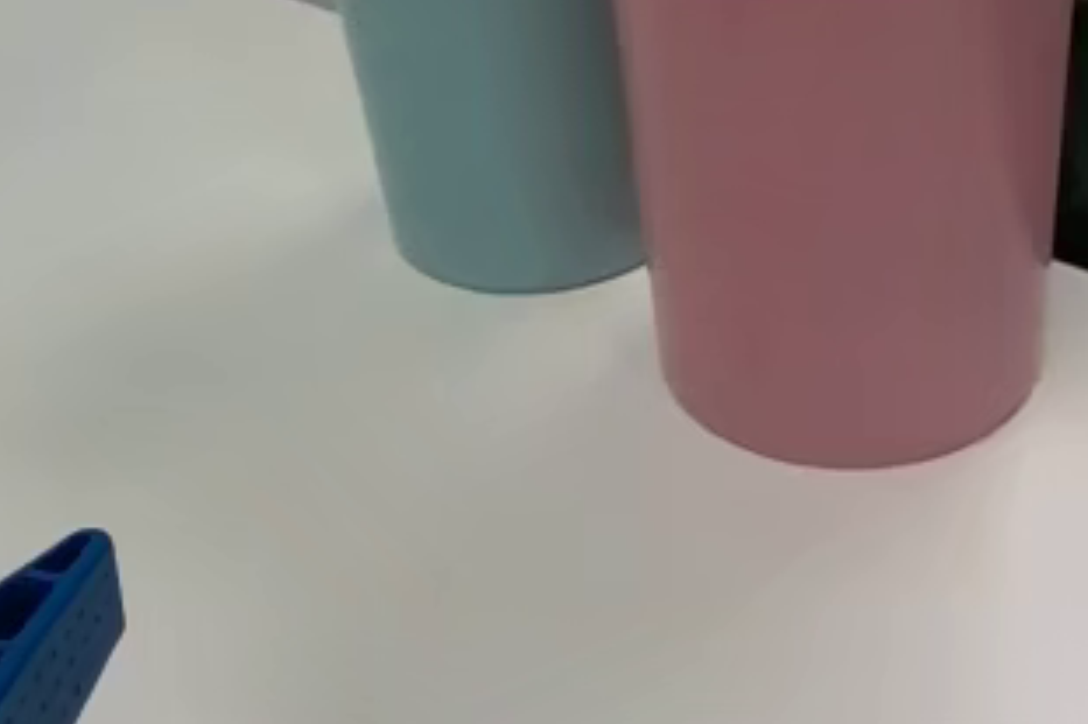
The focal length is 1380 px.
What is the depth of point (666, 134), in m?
0.456
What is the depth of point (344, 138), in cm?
74.4
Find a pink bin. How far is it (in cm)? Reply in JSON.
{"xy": [841, 29], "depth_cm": 39.9}
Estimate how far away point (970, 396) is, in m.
0.479
